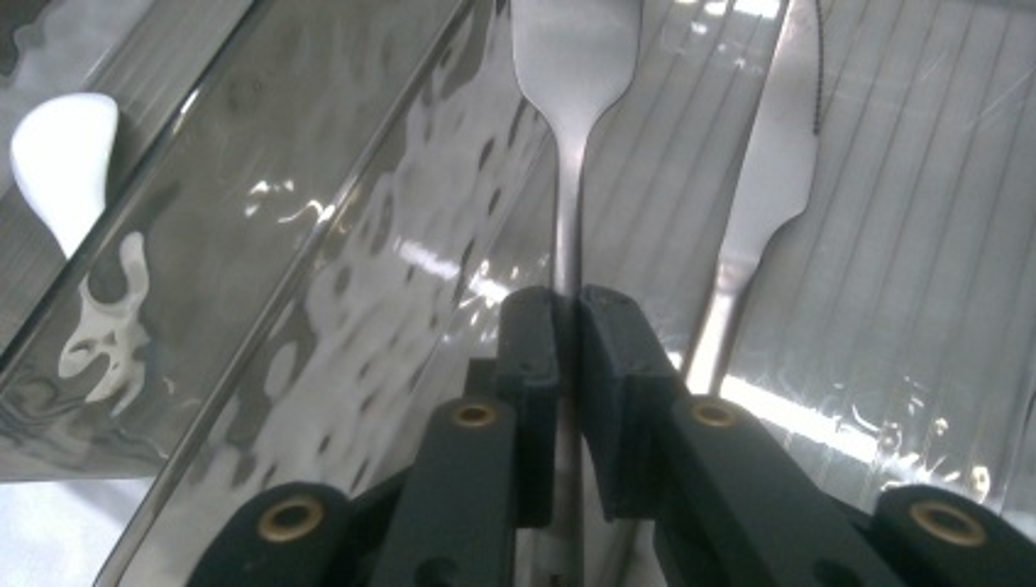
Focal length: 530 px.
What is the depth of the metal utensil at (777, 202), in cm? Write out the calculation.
Actual size ≈ 1.9 cm
Opposite edges: (737, 192), (801, 209)
Apparent size = √((801 - 737)² + (209 - 192)²) = 66 px
Distance = focal length × actual size / apparent size = 530 × 1.9 / 66 = 15.3 cm
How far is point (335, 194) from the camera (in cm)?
16.0
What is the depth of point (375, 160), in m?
0.171
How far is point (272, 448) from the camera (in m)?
0.162
